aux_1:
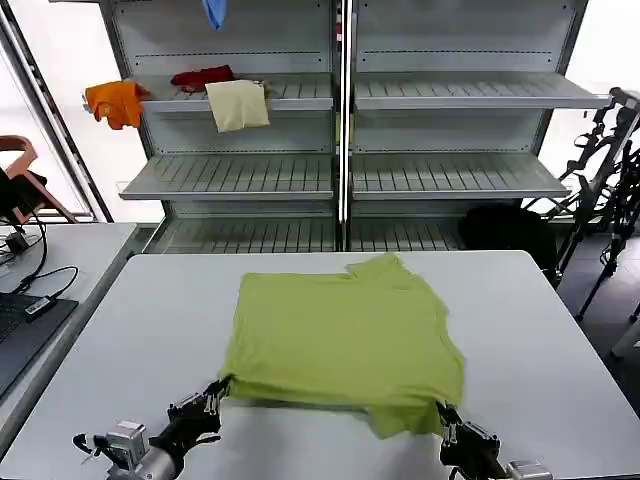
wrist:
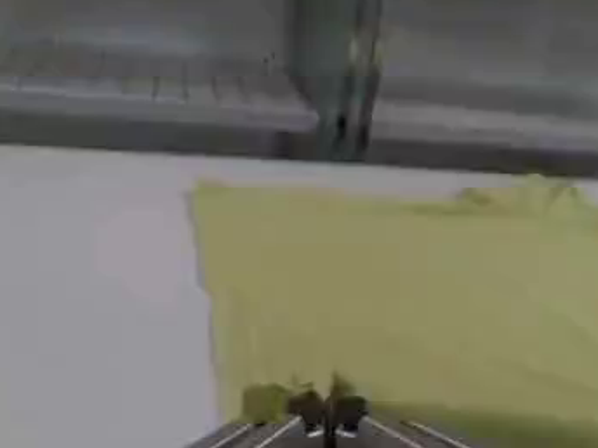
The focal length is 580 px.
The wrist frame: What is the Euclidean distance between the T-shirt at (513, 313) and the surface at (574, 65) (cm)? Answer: 136.0
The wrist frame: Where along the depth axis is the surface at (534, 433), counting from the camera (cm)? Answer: 29.4
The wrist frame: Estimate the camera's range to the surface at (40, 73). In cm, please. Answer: 107.5
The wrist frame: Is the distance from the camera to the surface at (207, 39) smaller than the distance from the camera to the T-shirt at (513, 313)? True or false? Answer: false
